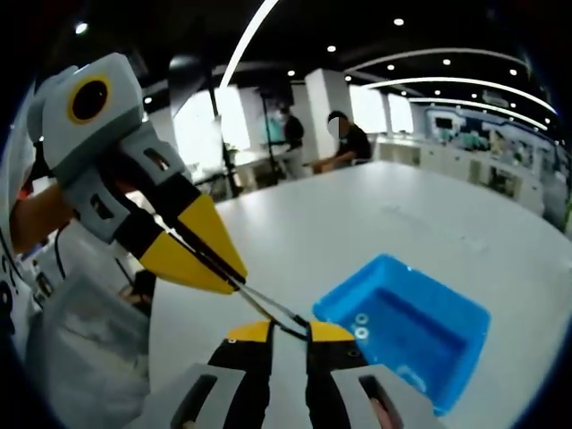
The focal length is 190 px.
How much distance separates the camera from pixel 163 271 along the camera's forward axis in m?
0.072

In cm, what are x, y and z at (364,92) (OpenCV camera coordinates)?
(183.4, -331.0, 344.0)

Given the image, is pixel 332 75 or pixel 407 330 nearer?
pixel 407 330

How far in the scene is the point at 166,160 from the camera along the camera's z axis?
0.091 m

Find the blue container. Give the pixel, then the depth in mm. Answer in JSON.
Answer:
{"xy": [420, 343], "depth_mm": 143}

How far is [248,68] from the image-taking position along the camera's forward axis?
96.86 inches

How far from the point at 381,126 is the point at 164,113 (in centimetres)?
483.3

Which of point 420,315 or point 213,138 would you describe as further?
point 213,138

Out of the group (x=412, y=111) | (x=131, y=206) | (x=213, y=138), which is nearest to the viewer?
(x=131, y=206)

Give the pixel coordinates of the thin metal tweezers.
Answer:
(268, 299)

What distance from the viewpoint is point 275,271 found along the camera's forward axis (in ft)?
1.020

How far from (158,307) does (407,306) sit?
0.383 m

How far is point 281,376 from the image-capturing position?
153 millimetres

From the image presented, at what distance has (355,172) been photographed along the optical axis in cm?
81.7

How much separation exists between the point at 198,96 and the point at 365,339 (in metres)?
3.779

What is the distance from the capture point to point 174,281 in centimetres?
7.6

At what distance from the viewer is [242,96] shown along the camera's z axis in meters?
2.916

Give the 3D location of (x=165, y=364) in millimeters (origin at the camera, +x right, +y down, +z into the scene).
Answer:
(-160, 176, 160)

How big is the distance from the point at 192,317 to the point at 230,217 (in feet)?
1.192
